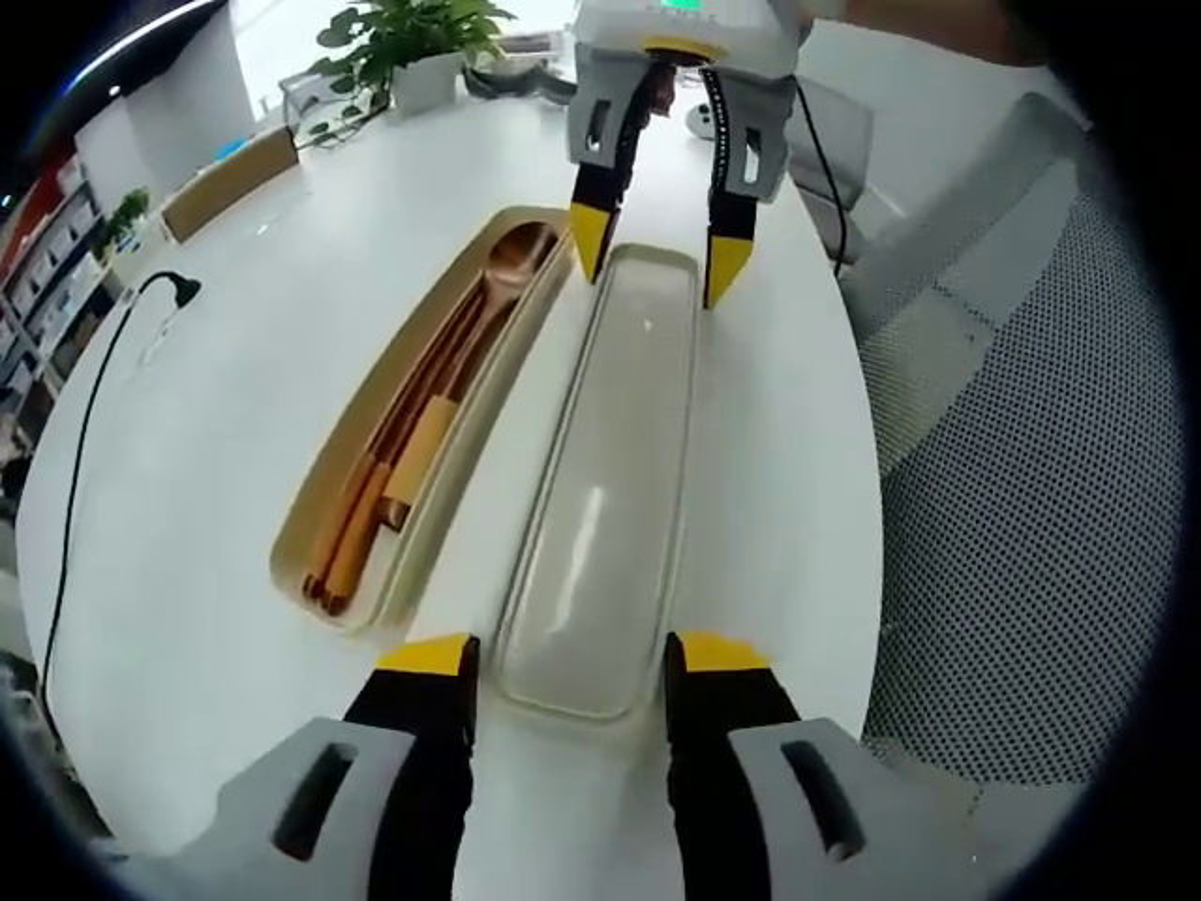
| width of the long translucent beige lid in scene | 5 centimeters. |
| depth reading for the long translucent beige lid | 14 centimeters. |
